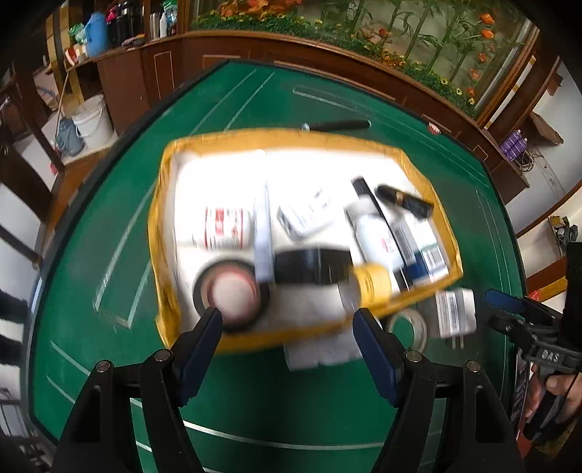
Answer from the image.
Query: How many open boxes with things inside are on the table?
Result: One
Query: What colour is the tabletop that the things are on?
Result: Green with pale lines
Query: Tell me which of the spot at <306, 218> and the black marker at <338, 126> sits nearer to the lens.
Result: the spot at <306, 218>
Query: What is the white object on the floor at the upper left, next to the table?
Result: A bucket
